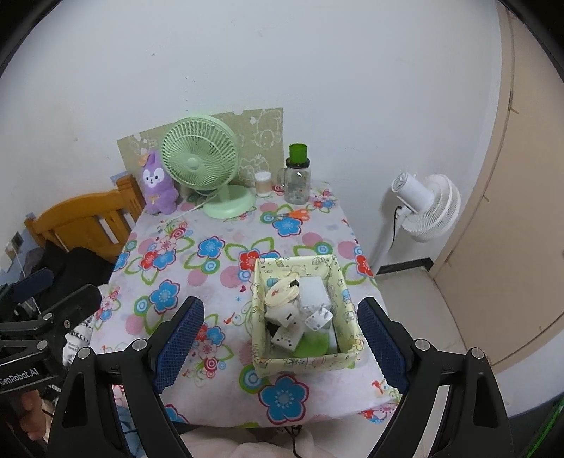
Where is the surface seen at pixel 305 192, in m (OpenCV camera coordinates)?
(0.077, -0.147, 0.651)

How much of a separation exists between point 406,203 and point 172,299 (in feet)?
2.66

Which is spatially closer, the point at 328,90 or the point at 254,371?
the point at 254,371

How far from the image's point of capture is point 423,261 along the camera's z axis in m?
1.30

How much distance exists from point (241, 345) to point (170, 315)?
0.18m

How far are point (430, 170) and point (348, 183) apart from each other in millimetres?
429

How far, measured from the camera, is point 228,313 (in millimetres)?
424

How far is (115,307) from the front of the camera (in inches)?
16.50

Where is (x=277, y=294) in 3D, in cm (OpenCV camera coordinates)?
(-0.4, 9.8, 39.0)

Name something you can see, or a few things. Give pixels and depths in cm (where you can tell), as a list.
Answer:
- glass jar (297, 185)
- patterned box (347, 307): 32.3 cm
- coiled cream cable (280, 294)

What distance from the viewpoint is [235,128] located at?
24.38 inches

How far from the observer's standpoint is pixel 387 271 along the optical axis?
4.329 feet

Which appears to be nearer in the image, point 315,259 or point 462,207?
point 315,259

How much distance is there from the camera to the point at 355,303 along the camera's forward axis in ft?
1.41

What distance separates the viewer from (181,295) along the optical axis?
456mm

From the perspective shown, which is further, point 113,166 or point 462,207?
point 462,207

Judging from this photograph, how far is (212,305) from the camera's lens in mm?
438

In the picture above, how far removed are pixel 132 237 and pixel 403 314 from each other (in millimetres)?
1411
